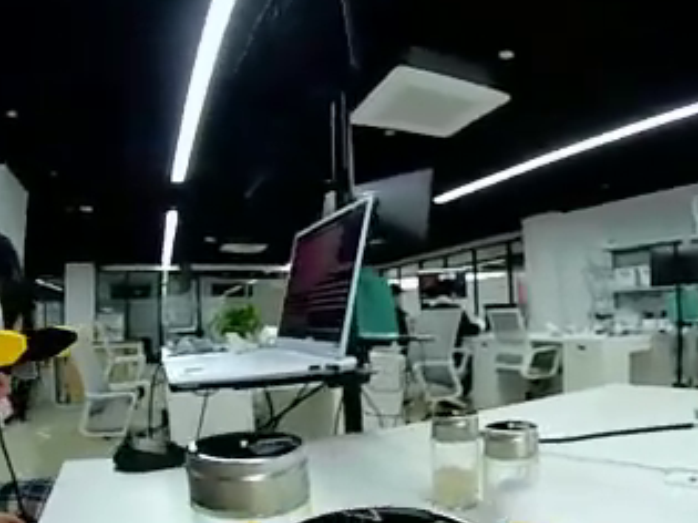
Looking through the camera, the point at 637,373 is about 10.3 feet away.
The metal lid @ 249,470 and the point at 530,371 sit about 12.0 feet from each other.
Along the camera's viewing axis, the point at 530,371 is 11.2 feet out.
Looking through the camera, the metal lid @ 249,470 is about 0.6 feet away.
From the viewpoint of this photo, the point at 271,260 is 17.9 feet away.
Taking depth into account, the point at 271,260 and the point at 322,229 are 15.4 feet apart.
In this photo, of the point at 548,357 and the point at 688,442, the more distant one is the point at 548,357.
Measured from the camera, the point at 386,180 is 7.1 feet away.
